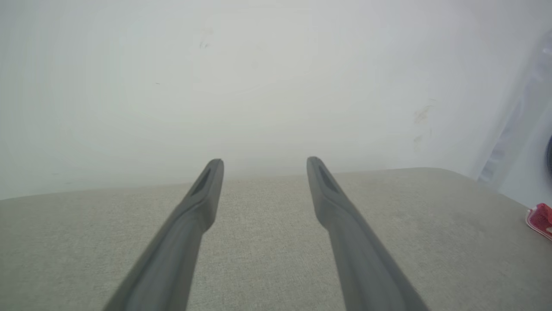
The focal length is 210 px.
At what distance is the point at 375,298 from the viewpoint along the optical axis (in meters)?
0.05

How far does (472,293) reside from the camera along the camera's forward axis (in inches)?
9.10

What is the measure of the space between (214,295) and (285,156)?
46.8 centimetres

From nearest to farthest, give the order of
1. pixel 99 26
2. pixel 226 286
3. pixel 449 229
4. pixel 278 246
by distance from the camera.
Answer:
pixel 226 286
pixel 278 246
pixel 449 229
pixel 99 26

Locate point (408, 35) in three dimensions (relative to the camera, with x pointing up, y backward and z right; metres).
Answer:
(0.326, -0.597, 0.384)

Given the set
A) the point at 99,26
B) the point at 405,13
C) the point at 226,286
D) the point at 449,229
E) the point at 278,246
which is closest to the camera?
the point at 226,286

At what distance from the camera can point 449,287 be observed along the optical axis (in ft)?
0.78

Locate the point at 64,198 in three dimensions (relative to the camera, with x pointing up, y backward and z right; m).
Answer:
(-0.084, -0.336, -0.350)

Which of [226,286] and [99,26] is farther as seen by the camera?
[99,26]

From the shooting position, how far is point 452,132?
2.652 ft

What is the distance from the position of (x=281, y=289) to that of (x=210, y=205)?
18.8cm

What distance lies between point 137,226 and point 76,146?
37.9cm

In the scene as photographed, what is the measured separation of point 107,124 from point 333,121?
1.965 ft

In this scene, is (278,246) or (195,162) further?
(195,162)

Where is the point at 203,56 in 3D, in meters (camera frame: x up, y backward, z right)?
(0.214, -0.489, -0.166)

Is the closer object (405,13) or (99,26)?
(99,26)

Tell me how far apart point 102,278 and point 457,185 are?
2.232 ft

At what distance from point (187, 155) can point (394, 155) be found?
706 mm

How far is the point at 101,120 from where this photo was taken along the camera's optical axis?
1.600ft

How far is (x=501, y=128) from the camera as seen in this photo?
0.88 meters

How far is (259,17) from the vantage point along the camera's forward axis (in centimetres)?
48.6

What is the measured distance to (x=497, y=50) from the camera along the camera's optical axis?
27.81 inches

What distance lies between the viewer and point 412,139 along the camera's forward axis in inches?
30.18
